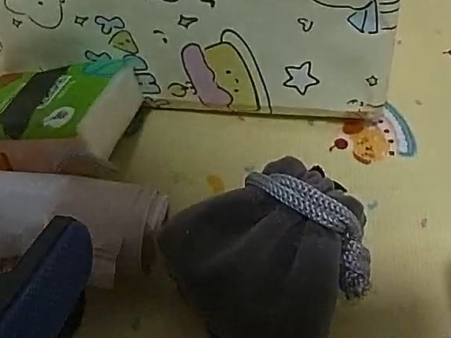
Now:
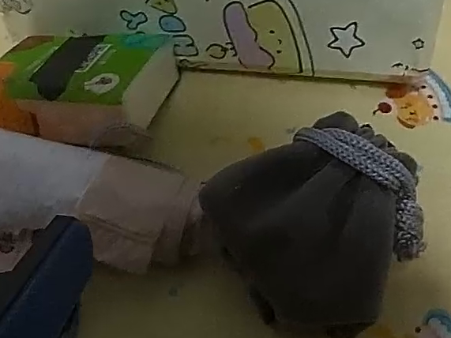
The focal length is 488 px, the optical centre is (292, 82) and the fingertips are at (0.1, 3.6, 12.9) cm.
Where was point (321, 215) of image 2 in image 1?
[269, 257]
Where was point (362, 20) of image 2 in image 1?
[315, 59]
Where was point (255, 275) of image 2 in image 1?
[208, 313]
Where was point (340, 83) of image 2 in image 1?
[297, 119]
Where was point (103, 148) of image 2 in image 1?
[65, 173]
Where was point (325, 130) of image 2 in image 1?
[272, 176]
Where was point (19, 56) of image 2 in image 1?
out of view
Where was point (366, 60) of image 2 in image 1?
[322, 97]
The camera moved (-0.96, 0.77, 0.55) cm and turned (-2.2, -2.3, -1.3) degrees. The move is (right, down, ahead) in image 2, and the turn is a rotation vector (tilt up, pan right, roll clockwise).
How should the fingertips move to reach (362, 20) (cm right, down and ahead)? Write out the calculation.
In image 1: (315, 59)
Lens distortion: small
Corrected for the turn = (315, 59) rotated by (2.2, 2.3, 1.3) degrees = (335, 41)
Disparity in x = 335 - 362 = -27 px
Pixels from centre = 335 - 292 = 43 px
Depth = (focal length · move right - pixels from centre · move ahead) / disparity = (488 · (-0.96) - 43 · 0.55) / (-27) = (-468.48 - 23.65) / (-27) = -492.13 / (-27) = 18.2 cm
Right of the camera = (x - centre x) · depth / focal length = (362 - 292) · 18.2 / 488 = 2.6 cm
Down from the camera = (y - centre y) · depth / focal length = (20 - 82) · 18.2 / 488 = -2.3 cm
From the fingertips = (right, down, depth) - fingertips = (2.6, -2.3, 18.2) - (0.1, 3.6, 12.9) = (2.5, -5.9, 5.3) cm
Would the fingertips close on that exact spot? no
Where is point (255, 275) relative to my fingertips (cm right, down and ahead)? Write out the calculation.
In image 1: (208, 313)
Lens distortion: too large to triangulate
Depth ≈ 11.4 cm
Right of the camera ≈ -0.9 cm
Down from the camera ≈ 4.8 cm
From the fingertips = (right, down, depth) - fingertips = (-0.9, 4.8, 11.4) - (0.1, 3.6, 12.9) = (-1.0, 1.2, -1.5) cm
Would the fingertips close on that exact spot? yes
